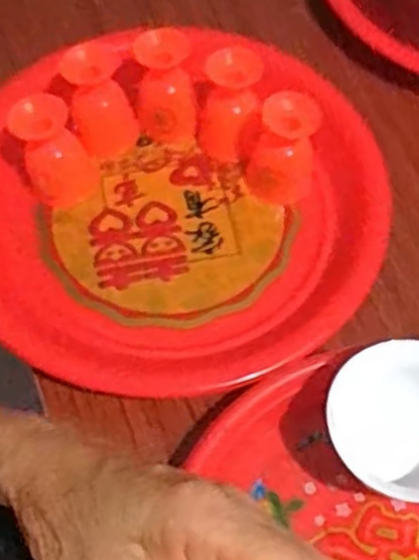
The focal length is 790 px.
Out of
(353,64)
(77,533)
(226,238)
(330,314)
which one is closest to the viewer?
(77,533)

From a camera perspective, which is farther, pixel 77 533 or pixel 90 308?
pixel 90 308

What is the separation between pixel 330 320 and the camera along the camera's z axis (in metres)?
0.436

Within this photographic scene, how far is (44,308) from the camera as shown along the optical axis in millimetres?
458

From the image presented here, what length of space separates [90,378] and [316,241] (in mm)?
157

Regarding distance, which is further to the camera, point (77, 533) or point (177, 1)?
point (177, 1)

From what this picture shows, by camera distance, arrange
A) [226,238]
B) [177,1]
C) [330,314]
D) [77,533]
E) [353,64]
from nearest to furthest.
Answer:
1. [77,533]
2. [330,314]
3. [226,238]
4. [353,64]
5. [177,1]

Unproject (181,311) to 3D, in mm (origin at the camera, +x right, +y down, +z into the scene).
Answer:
(-16, 18, 465)

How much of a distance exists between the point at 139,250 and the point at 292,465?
0.161 m

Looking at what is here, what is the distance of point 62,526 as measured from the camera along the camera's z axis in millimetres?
262

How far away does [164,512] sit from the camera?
24.7 cm

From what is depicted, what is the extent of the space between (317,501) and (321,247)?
0.152 m

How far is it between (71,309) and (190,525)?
0.236 m

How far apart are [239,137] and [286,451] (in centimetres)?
20.3

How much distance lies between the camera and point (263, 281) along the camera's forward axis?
473 millimetres

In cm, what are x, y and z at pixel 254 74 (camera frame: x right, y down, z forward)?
(2.8, -12.4, 49.6)

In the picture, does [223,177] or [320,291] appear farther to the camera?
[223,177]

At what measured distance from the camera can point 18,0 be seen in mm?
633

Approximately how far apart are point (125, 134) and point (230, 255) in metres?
0.109

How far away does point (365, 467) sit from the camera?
1.210 ft

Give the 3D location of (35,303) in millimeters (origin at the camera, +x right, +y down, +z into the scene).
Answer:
(-99, 14, 461)

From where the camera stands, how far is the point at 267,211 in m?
0.494

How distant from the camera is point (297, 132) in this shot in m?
0.471
